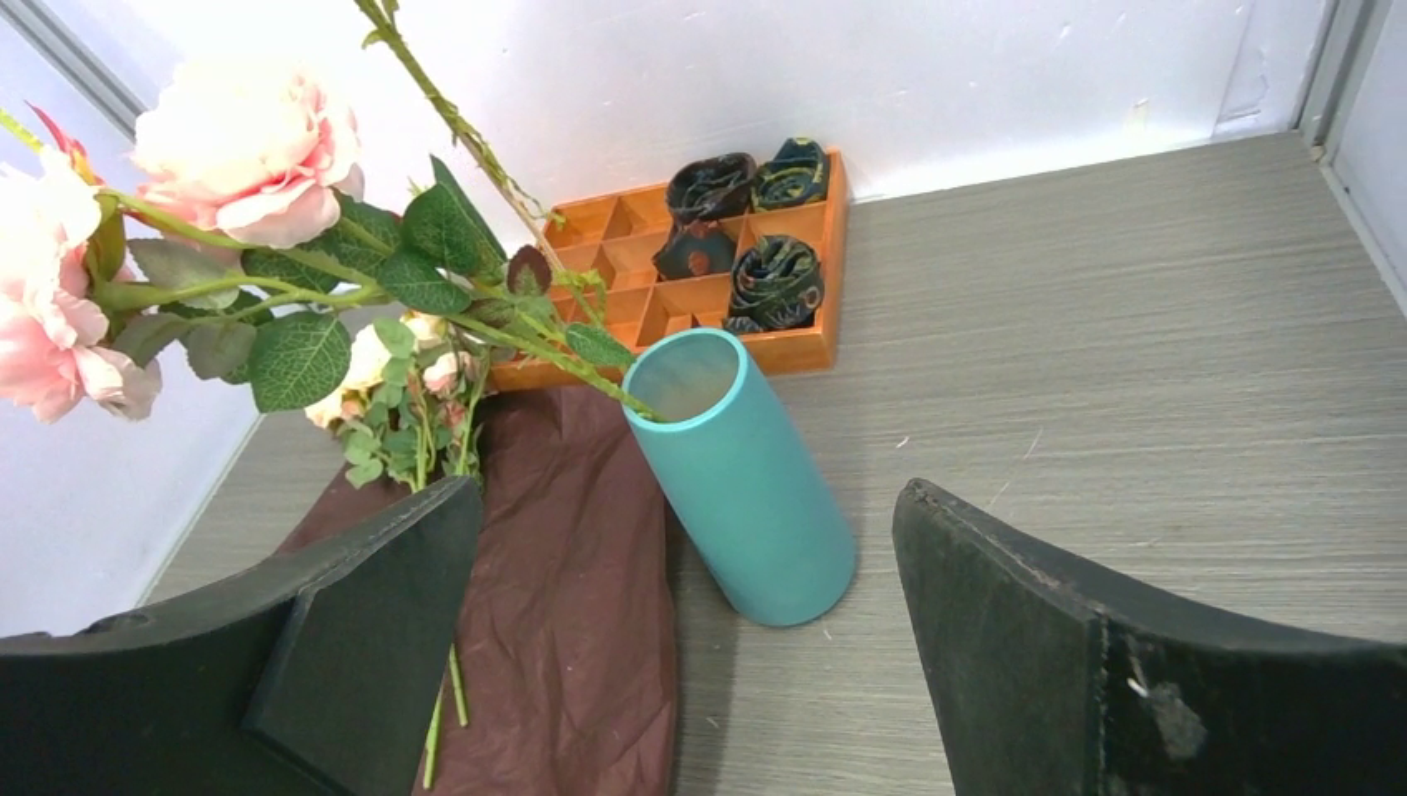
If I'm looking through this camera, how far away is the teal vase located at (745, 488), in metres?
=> Depth: 0.378 m.
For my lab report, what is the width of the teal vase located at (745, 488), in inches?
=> Around 3.2 in, I'd say.
